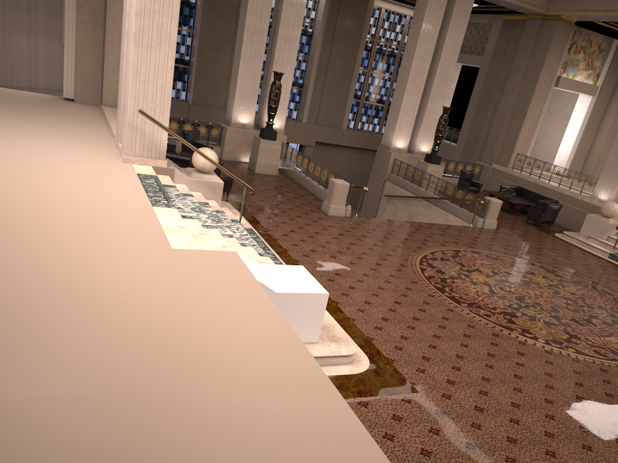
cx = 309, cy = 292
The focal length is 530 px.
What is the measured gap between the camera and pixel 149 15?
849 centimetres

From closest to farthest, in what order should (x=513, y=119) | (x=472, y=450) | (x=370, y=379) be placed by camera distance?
(x=472, y=450) < (x=370, y=379) < (x=513, y=119)

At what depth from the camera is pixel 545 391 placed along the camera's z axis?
22.3 ft

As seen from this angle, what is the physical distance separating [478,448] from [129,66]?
25.9 feet

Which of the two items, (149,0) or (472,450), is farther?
(149,0)

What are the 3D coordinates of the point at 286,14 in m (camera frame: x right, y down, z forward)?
(-0.64, -8.05, 15.39)

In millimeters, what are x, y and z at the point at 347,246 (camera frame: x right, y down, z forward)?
(775, -936, 10760)

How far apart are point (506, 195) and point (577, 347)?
1052 centimetres

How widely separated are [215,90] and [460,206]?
39.3 feet

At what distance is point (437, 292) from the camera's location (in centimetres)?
939

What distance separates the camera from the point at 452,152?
910 inches

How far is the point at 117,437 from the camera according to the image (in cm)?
315

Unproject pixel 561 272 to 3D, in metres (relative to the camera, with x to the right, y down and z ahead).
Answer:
(5.82, -0.45, 12.24)

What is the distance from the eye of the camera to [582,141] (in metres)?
22.0

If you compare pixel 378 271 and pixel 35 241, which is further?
pixel 378 271

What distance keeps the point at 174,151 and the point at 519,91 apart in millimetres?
13313

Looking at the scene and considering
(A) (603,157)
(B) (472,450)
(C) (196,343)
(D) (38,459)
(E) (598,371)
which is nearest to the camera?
(D) (38,459)

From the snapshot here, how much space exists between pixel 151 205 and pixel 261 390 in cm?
438

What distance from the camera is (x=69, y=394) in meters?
3.41

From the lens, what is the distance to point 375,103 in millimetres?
25655

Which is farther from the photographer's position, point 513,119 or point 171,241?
point 513,119

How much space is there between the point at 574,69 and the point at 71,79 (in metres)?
17.8

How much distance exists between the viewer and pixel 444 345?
7.46 meters
